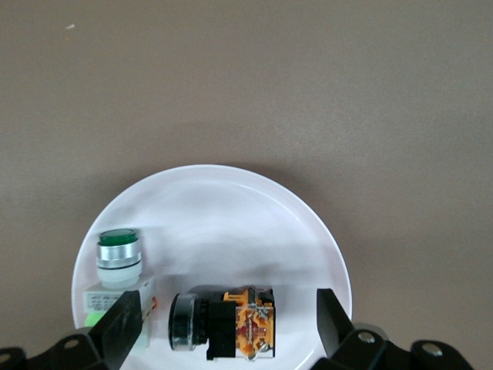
Which way across the photo must the orange switch at pixel (227, 324) be dragged so that it reaches the green-and-silver switch at pixel (118, 258)? Answer right or left. left
To reach the orange switch at pixel (227, 324), which vertical direction in the picture must the green-and-silver switch at pixel (118, 258) travel? down
